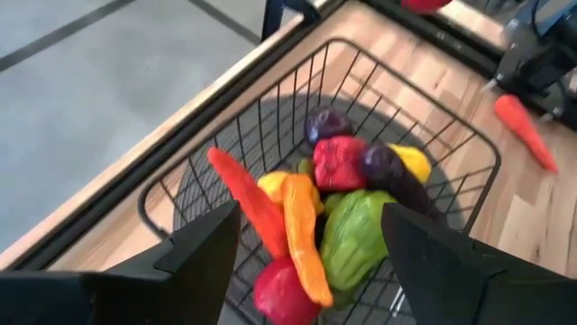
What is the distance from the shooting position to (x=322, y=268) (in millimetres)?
259

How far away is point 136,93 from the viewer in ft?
4.721

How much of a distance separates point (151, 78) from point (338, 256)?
1536 millimetres

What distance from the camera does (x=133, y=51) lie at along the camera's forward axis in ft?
5.085

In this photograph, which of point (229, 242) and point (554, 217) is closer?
point (229, 242)

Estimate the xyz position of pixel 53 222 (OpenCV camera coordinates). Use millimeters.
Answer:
(-248, 60, 302)

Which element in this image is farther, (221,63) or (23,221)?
(221,63)

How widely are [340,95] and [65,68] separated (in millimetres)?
1601

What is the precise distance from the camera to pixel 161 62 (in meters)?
1.543

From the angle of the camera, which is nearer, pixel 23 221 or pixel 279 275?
pixel 279 275

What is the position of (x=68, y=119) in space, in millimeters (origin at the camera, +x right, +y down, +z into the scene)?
(-1024, -210, 1331)

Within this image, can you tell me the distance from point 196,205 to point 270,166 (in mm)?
105

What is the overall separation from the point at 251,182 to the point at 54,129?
4.788 feet

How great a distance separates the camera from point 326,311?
31.7 cm

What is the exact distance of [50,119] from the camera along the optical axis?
4.328ft

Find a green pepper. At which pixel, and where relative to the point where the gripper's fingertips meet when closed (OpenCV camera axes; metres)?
(354,236), offset (0.049, 0.046, 0.158)

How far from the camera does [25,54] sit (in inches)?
56.94

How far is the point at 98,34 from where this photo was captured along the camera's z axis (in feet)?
5.134
